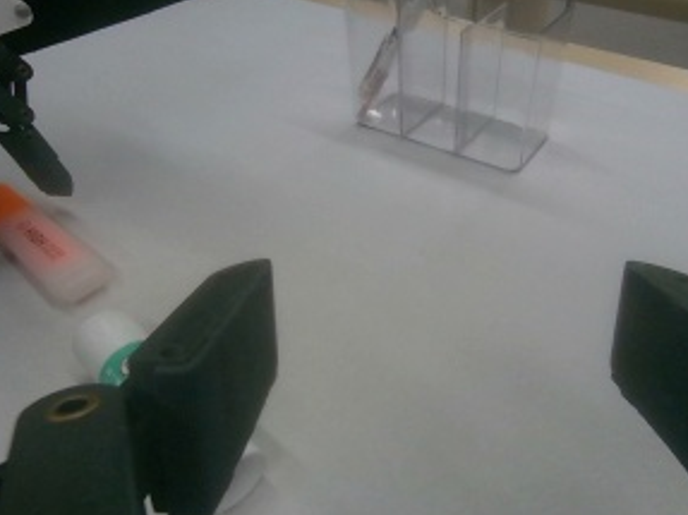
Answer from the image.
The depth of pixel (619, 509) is 17 cm.
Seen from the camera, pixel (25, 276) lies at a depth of 29 cm.
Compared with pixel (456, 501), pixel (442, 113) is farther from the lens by 14 cm.
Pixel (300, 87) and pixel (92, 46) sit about 23 cm from each other.
